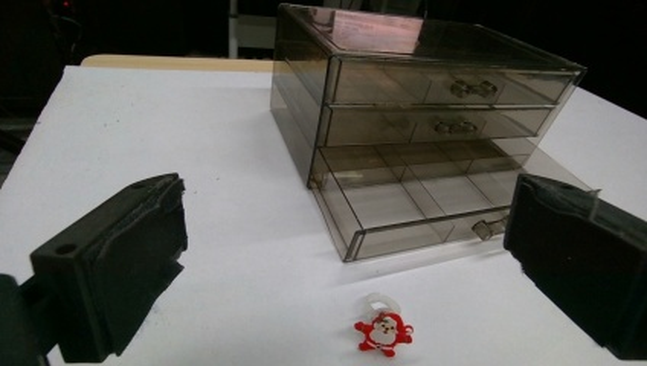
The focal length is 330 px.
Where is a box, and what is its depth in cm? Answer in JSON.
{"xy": [418, 101], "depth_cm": 23.9}
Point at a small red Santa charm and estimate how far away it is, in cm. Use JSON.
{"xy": [386, 331], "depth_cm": 16.0}
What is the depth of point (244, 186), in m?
0.250
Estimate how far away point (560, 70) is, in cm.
26.3
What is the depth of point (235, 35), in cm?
129.0
